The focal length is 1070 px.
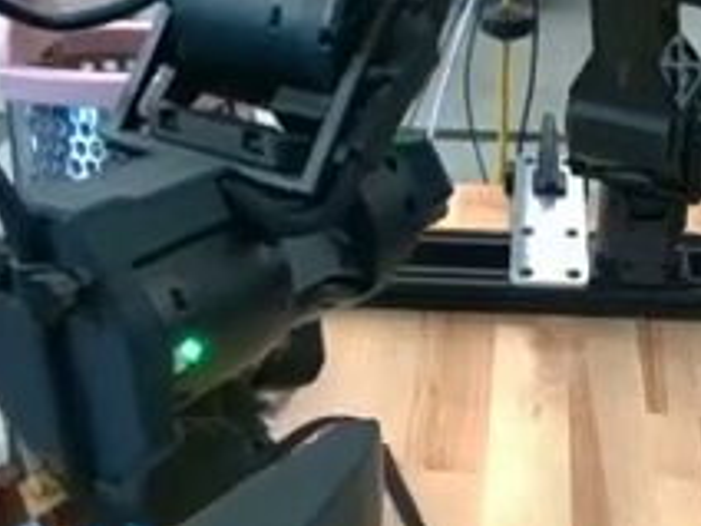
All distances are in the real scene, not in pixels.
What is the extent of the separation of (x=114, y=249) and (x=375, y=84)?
8.6 centimetres

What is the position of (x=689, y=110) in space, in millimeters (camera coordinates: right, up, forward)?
(194, 87, 593)

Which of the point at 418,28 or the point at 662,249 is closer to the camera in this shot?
the point at 418,28

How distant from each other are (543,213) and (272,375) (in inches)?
13.33

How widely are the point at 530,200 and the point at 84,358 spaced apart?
1.640ft

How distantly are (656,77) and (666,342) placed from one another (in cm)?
16.6

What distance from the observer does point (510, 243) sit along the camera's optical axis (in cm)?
70.4

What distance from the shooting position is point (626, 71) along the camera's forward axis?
0.571 meters

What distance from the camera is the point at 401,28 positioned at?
1.023 feet

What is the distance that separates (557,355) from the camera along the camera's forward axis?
0.627 metres

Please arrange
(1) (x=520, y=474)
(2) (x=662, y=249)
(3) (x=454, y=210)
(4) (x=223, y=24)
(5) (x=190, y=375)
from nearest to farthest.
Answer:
(5) (x=190, y=375), (4) (x=223, y=24), (1) (x=520, y=474), (2) (x=662, y=249), (3) (x=454, y=210)

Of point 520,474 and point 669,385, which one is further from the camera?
point 669,385

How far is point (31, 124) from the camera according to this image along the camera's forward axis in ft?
1.786

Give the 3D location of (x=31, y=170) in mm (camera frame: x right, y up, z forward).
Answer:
(-154, 45, 558)

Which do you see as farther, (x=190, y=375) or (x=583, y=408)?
(x=583, y=408)

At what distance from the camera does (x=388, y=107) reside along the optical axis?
30.6 centimetres

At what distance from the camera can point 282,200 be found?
30.0cm

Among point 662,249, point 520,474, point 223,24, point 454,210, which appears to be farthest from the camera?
point 454,210

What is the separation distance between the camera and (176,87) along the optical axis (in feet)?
1.075

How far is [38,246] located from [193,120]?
6.1 centimetres

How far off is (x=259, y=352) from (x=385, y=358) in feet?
1.094

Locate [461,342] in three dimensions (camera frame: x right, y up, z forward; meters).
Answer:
(0.068, -0.048, 0.646)

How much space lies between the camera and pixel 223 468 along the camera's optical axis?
0.377 m
